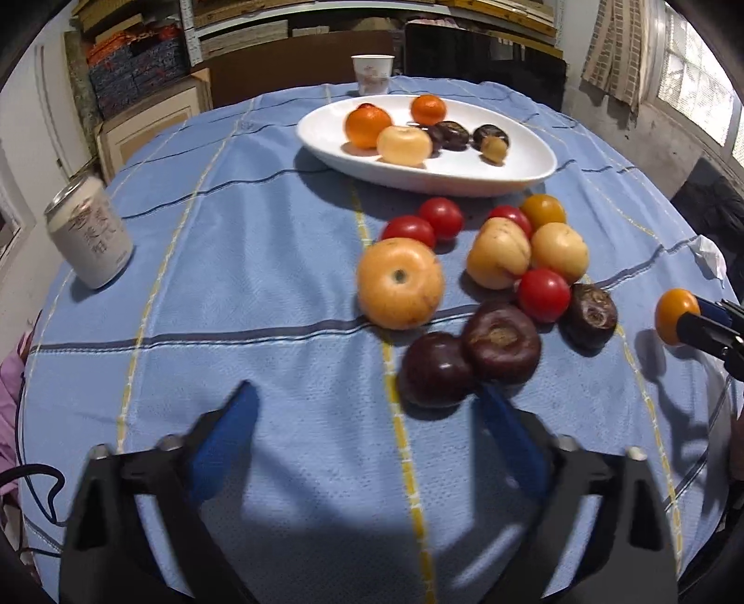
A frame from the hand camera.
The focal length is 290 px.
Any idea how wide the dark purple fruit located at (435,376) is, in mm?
30mm
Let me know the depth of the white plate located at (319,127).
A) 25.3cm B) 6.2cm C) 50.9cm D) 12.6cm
A
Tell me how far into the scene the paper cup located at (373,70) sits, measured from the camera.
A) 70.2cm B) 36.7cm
B
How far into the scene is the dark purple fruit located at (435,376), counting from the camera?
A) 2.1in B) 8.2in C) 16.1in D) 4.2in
D
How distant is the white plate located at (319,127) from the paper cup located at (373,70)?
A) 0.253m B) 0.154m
A
